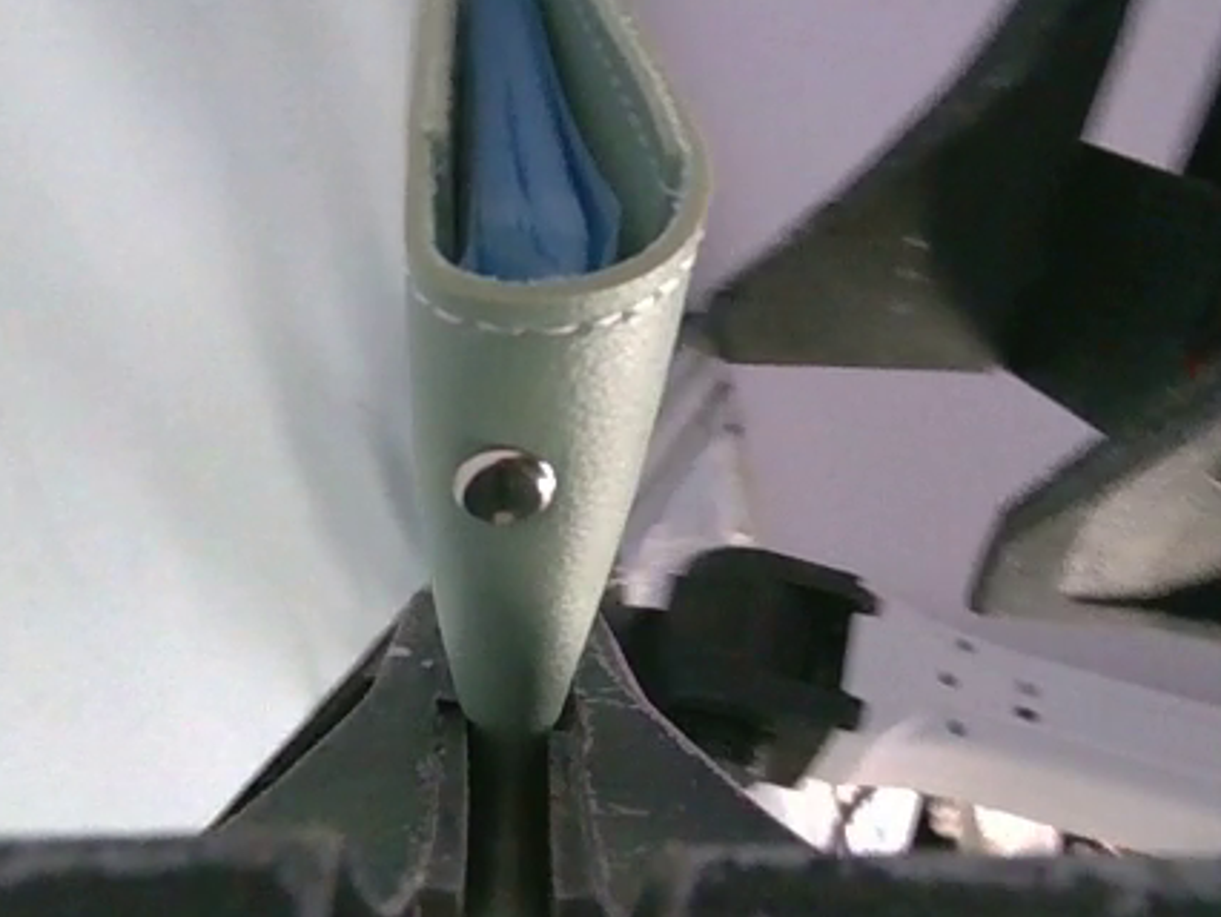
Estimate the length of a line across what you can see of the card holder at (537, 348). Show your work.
Real size ≈ 1.8 cm
Opposite edges: (411, 298), (683, 298)
Apparent size = 683 − 411 = 272 px
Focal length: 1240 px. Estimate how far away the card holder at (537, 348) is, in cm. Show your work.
Depth = focal length × real size ÷ apparent size = 1240 × 1.8 ÷ 272 = 8.2 cm
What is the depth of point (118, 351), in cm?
36.5
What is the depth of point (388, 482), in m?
0.481
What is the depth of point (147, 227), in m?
0.378
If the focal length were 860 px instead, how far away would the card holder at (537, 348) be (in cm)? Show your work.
Depth = focal length × real size ÷ apparent size = 860 × 1.8 ÷ 272 = 5.7 cm
